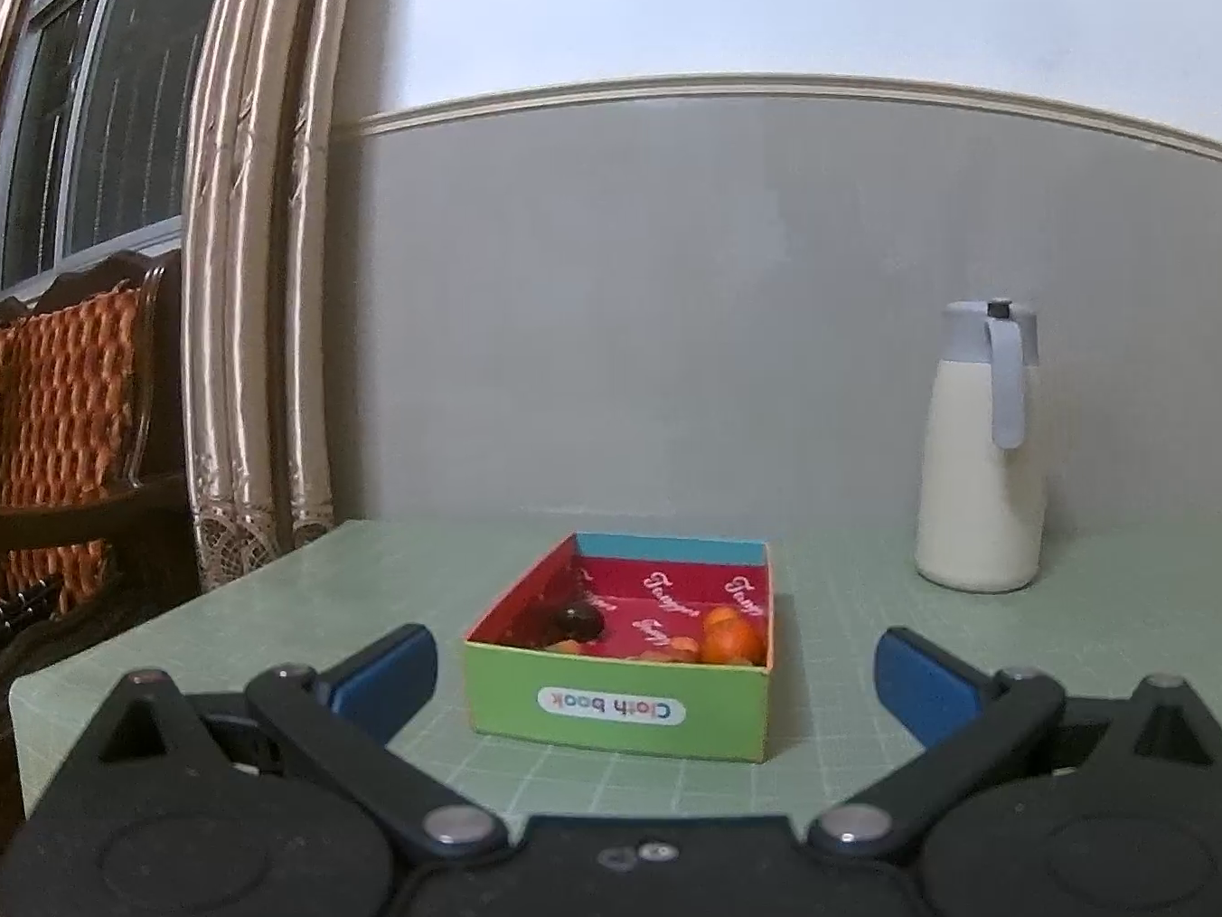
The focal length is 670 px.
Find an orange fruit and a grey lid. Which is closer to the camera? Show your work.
Orange fruit: at (733, 639), depth: about 40.7 cm
Grey lid: at (966, 335), depth: about 54.8 cm
Depths: 40.7 < 54.8
Answer: orange fruit
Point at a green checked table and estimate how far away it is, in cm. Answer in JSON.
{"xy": [841, 581], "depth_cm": 61.8}
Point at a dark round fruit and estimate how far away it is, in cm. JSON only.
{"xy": [578, 622], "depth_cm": 46.9}
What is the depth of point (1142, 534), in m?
0.707
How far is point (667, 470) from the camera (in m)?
0.787
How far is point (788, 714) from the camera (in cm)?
37.8
